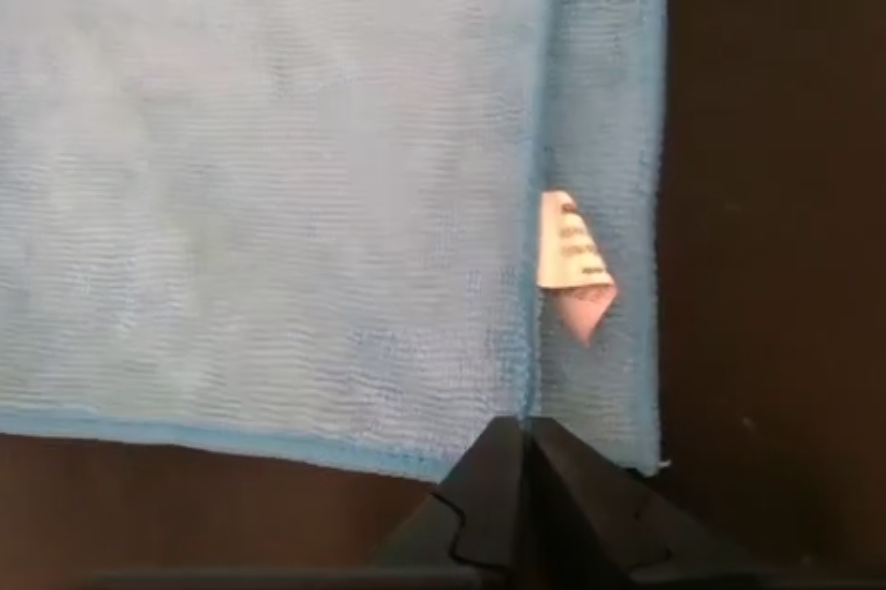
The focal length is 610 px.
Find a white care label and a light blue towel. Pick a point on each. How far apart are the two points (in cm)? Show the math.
White care label: pixel (575, 281), depth ≈ 13.0 cm
Light blue towel: pixel (201, 218), depth ≈ 14.3 cm
Gap in the image plane ≈ 8.8 cm
Depth gap = 14.3 - 13.0 = 1.3 cm
Distance = √(gap in the image plane² + depth gap²) = √(8.8² + 1.3²) = 8.9 cm
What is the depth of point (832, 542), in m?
0.123
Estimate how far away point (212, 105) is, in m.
0.147
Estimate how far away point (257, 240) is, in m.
0.141
